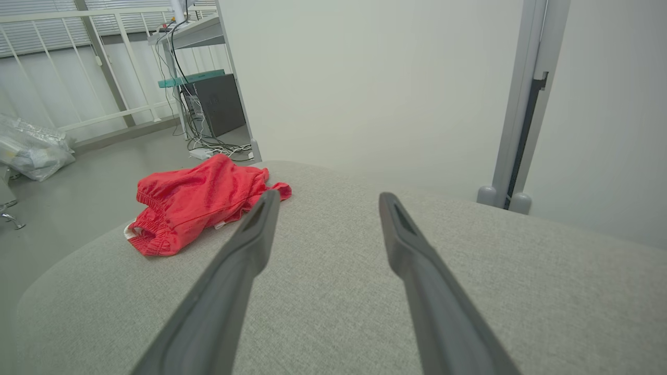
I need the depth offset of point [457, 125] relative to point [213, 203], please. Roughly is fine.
About 11 inches
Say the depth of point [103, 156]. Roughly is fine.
About 84 inches
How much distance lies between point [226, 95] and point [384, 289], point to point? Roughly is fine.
About 96 inches
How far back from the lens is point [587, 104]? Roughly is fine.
About 18 inches
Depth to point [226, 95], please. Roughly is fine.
About 90 inches
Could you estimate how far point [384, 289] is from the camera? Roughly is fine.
About 9 inches
